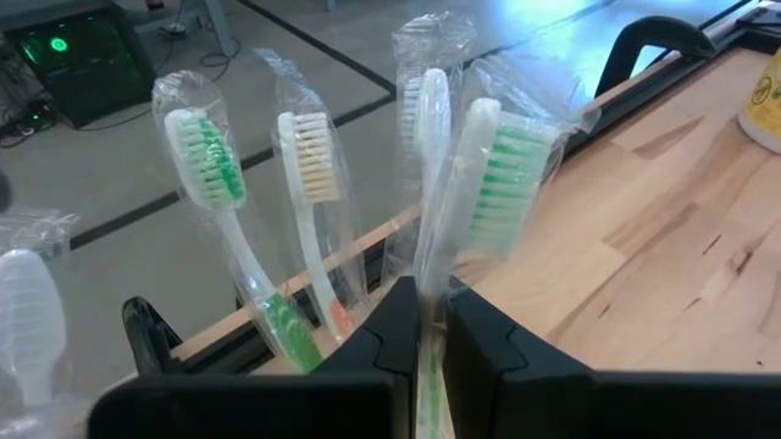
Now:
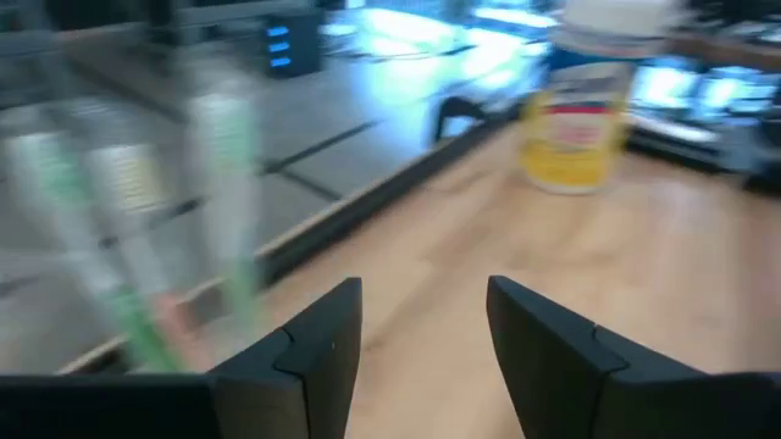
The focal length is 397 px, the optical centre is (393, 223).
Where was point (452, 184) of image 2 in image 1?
[643, 141]
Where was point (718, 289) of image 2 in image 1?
out of view
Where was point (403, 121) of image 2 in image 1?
[545, 46]
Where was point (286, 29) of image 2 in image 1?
out of view
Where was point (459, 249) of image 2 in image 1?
[656, 235]
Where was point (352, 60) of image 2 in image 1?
out of view
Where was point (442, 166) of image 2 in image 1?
[629, 115]
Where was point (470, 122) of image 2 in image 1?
[670, 53]
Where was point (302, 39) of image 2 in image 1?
out of view
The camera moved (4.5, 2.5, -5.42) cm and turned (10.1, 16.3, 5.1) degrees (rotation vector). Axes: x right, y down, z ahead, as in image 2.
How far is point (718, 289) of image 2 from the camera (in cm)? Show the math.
Same point in image 1: out of view, so can't triangulate
Estimated depth ≈ 35.7 cm
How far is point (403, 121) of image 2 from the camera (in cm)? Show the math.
Same point in image 1: (545, 46)
Lens distortion: small
Corrected for the turn = (545, 46) rotated by (-10.1, -16.3, -5.1) degrees = (409, 126)
Shift in x = 409 - 403 = 6 px, too small to triangulate
Estimated depth ≈ 293.5 cm
